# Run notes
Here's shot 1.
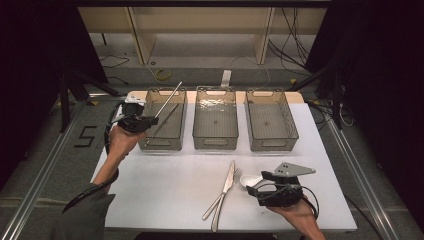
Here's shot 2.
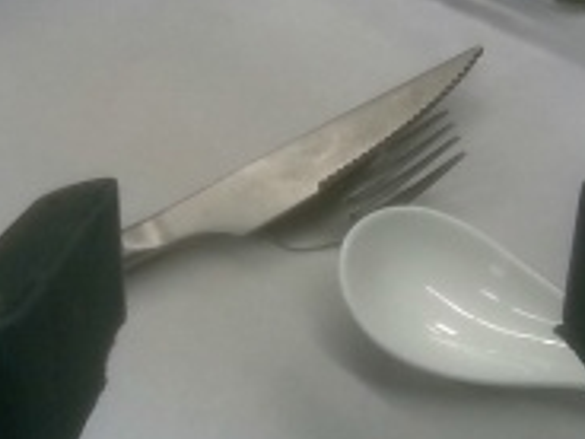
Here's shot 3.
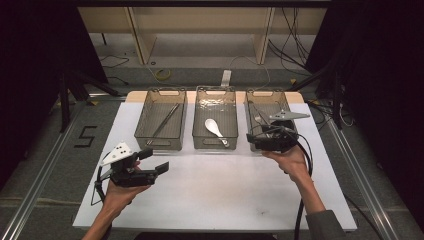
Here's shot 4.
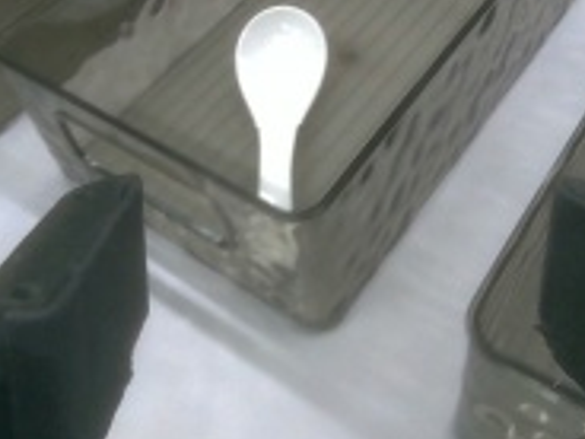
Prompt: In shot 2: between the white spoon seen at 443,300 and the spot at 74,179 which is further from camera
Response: The spot at 74,179

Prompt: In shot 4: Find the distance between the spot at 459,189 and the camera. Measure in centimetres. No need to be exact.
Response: 28cm

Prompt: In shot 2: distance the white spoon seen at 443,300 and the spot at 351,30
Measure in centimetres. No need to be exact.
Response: 12cm

